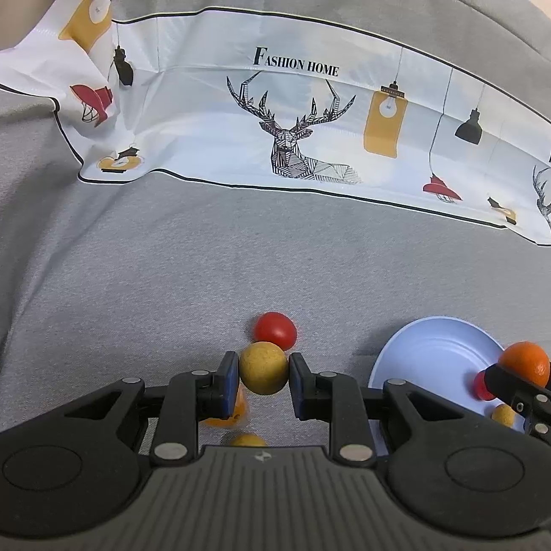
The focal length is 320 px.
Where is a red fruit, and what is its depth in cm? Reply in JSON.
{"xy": [274, 328], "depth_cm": 24.1}
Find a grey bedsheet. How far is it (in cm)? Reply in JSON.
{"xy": [67, 285], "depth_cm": 25.0}
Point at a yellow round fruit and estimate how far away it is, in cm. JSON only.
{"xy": [263, 364], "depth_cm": 13.9}
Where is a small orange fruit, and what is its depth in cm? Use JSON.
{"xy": [527, 358], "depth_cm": 13.4}
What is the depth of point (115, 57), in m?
0.31
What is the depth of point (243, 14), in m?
0.32
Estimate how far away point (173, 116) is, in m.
0.41
